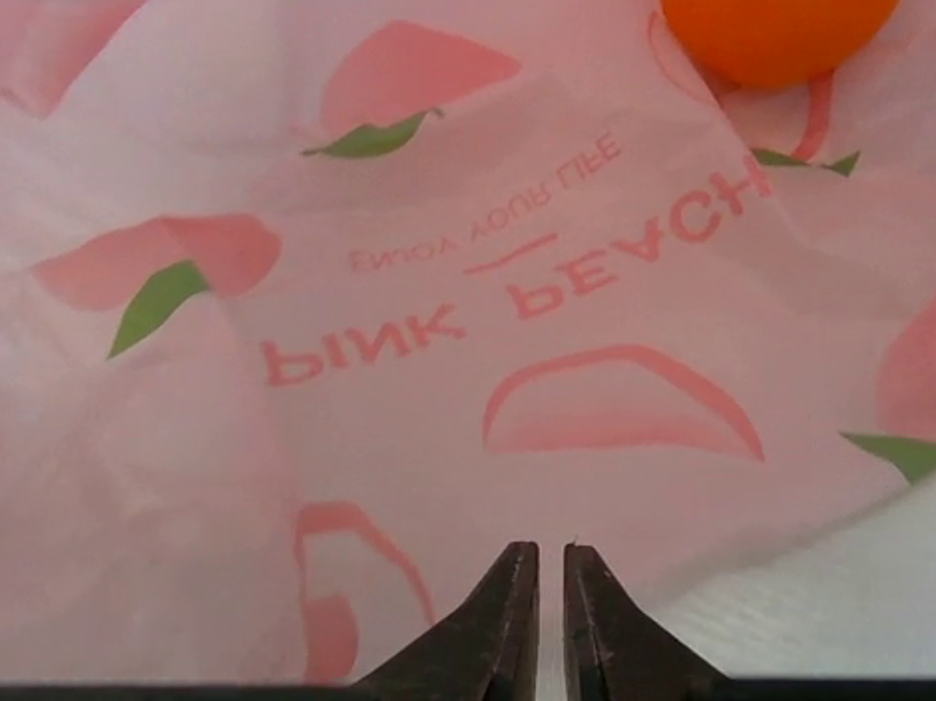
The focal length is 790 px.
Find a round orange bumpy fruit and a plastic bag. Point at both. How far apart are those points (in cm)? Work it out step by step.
Round orange bumpy fruit: pixel (761, 30), depth ≈ 22.5 cm
Plastic bag: pixel (544, 289), depth ≈ 24.8 cm
Offset in the image plane ≈ 9.5 cm
Depth offset = 24.8 − 22.5 = 2.3 cm
Straight-line distance = √(offset in the image plane² + depth offset²) = √(9.5² + 2.3²) = 9.8 cm
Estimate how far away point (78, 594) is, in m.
0.249
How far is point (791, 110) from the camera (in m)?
0.246
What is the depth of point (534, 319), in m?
0.246
